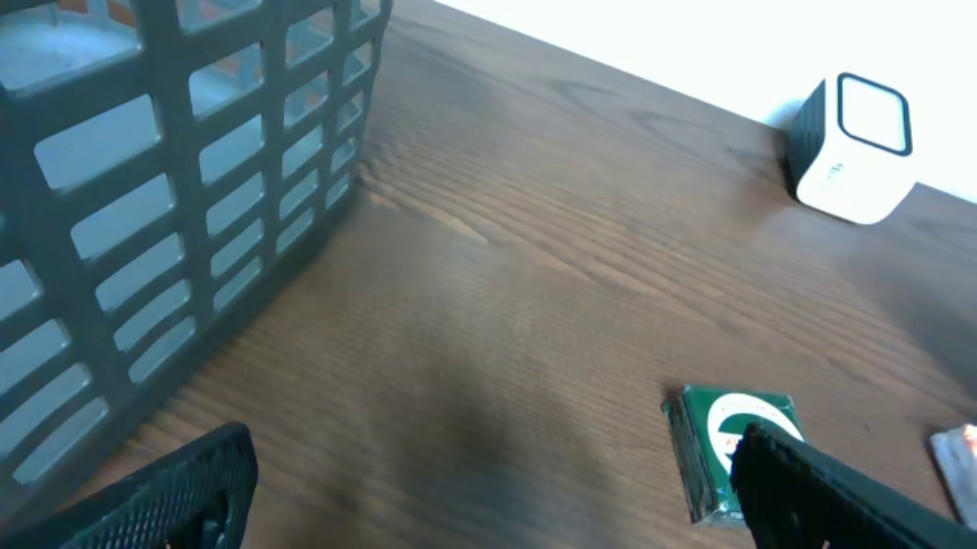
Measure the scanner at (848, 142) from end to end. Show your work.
Real size ≈ 14.0 cm
Opposite edges: (848, 73), (848, 221)
Size in pixels = 221 - 73 = 148 px
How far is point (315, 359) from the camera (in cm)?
24.0
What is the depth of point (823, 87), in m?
0.466
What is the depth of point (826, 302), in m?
0.373
